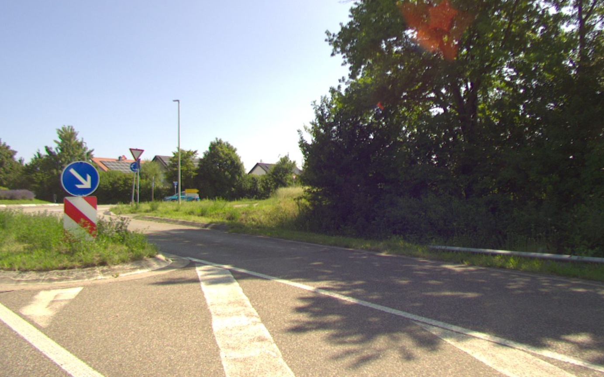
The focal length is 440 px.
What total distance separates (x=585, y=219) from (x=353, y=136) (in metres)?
9.35

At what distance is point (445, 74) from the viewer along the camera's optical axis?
1358 cm

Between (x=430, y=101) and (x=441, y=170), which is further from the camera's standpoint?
(x=430, y=101)

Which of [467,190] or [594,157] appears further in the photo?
[467,190]

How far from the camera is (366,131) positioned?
17958 millimetres

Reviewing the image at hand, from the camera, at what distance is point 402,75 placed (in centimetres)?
1633

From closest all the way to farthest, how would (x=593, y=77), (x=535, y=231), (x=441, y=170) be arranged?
(x=535, y=231) → (x=593, y=77) → (x=441, y=170)

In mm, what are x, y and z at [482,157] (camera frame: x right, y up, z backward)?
(5875, 971, -13774)

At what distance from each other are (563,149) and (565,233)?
2.74m

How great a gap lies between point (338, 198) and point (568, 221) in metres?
8.44

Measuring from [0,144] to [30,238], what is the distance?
79699 mm

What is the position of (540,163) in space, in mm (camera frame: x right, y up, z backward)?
(6868, 686, -12105)

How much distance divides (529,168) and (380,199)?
5.53m

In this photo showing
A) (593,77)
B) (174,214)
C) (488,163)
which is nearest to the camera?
(593,77)

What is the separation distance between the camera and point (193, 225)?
15.7m

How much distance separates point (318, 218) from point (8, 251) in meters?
12.5

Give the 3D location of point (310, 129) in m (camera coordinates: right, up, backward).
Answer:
(0.40, 2.61, -19.72)

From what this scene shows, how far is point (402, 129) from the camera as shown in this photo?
1615 centimetres

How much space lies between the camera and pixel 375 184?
680 inches

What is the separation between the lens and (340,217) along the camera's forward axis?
1685cm

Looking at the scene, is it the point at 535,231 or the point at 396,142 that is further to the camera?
the point at 396,142

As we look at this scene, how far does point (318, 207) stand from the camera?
61.3ft

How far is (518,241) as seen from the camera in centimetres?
1128
